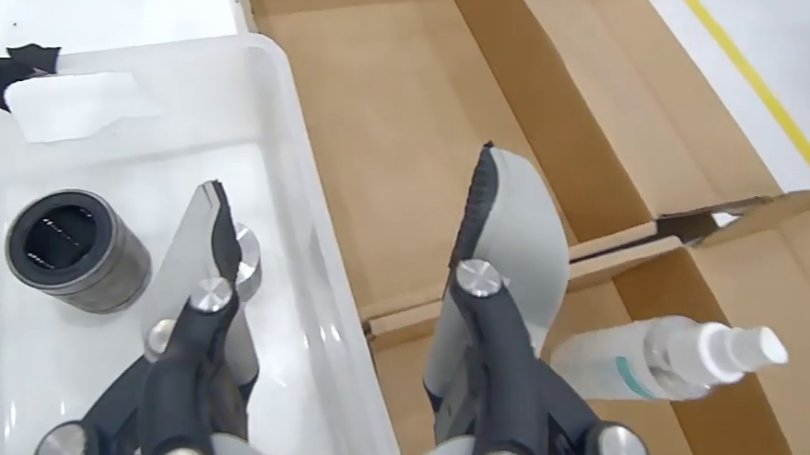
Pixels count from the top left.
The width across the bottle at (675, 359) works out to 4.0cm.
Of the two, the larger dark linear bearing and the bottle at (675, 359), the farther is the larger dark linear bearing.
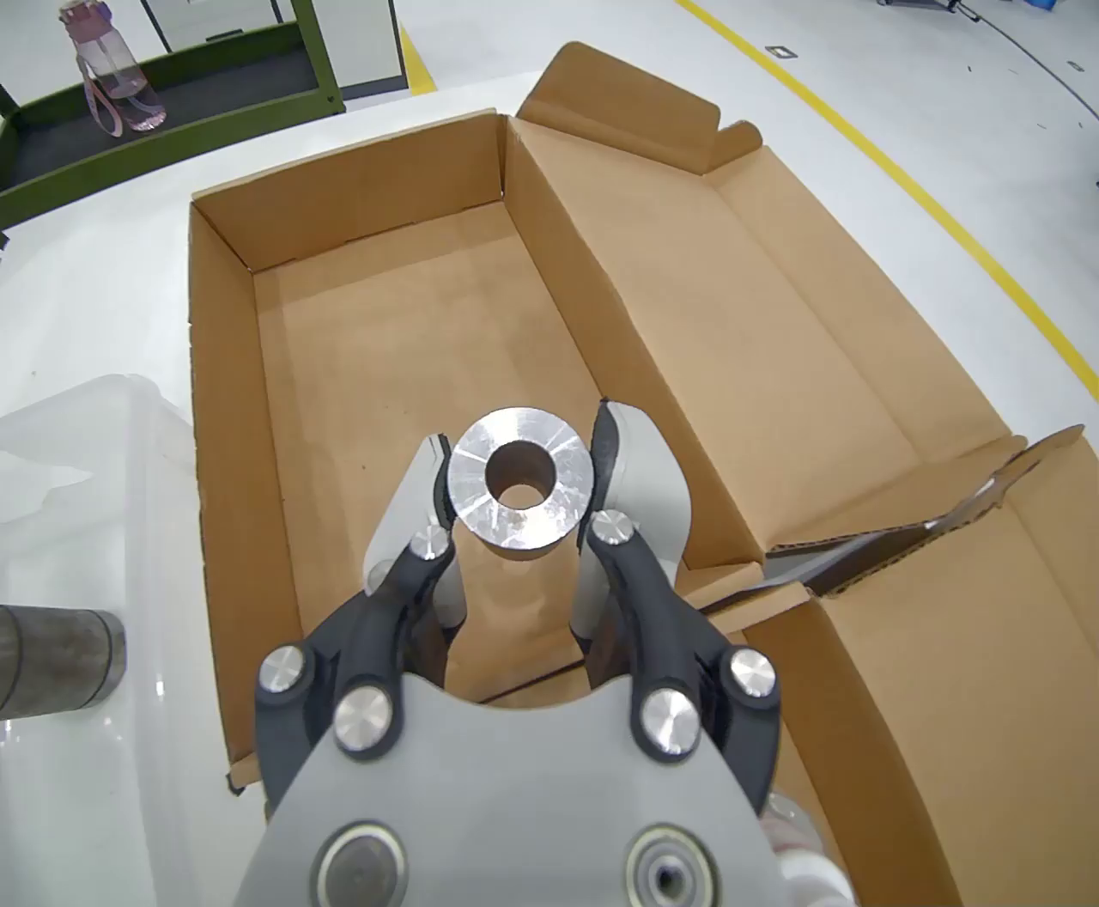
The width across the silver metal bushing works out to 3.8cm.
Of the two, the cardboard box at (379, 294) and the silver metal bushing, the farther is the cardboard box.
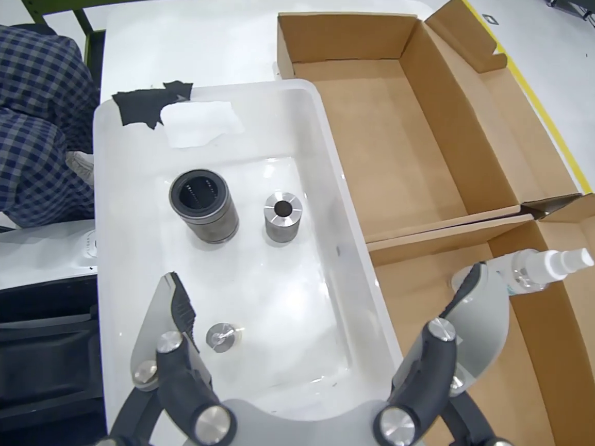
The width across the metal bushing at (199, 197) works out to 4.9cm.
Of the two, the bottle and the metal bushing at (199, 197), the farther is the metal bushing.
